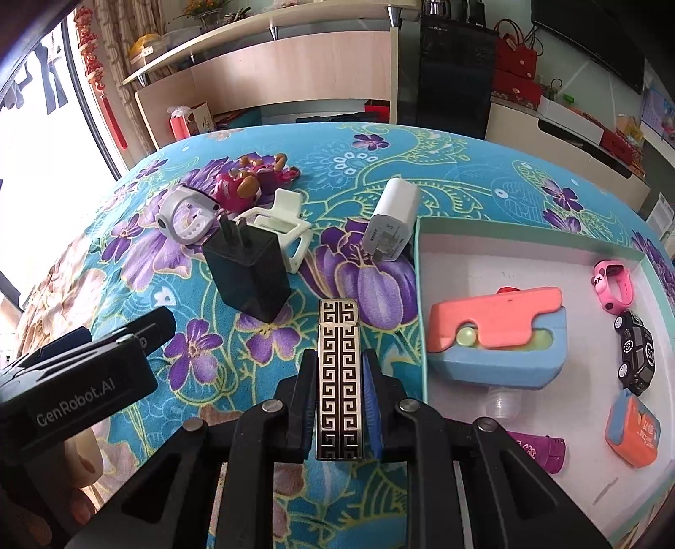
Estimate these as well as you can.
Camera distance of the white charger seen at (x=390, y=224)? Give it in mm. roughly 151 millimetres
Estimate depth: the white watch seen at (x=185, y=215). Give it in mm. roughly 229 millimetres
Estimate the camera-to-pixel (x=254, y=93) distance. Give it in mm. roughly 1116 millimetres
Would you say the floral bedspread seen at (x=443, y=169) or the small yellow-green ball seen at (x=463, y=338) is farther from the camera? the floral bedspread
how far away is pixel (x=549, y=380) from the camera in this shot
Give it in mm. roughly 73 millimetres
